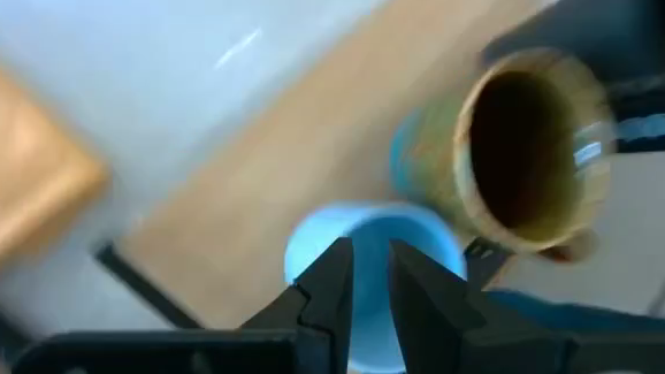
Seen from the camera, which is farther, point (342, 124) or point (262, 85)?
point (262, 85)

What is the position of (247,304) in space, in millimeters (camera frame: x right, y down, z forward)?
(-65, 91, 288)

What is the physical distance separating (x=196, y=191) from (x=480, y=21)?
11.67 inches

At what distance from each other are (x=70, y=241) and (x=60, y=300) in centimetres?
5.9

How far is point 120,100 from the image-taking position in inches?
14.45

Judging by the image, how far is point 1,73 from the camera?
0.316 meters

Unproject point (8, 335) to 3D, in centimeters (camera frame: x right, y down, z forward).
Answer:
(-29.3, 13.4, 33.6)

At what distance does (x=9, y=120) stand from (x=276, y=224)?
0.247 m

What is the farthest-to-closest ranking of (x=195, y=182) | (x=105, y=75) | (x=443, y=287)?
(x=105, y=75) > (x=195, y=182) > (x=443, y=287)

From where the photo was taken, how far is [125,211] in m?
0.378

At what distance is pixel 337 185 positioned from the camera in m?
0.309

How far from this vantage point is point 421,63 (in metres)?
0.329

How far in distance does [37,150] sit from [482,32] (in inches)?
16.31

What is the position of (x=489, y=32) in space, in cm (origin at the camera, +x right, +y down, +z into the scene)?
(15.0, -14.8, 35.4)

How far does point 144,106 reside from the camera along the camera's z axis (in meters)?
0.376

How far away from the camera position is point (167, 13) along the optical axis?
0.377 meters

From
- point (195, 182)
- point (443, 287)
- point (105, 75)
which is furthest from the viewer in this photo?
point (105, 75)

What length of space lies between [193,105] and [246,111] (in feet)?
0.181

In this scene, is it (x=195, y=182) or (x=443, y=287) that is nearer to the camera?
(x=443, y=287)

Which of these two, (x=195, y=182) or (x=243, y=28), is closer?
(x=195, y=182)

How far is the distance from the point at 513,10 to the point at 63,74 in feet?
1.424

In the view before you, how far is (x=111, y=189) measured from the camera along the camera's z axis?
1.216 feet

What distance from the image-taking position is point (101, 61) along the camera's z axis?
0.359m
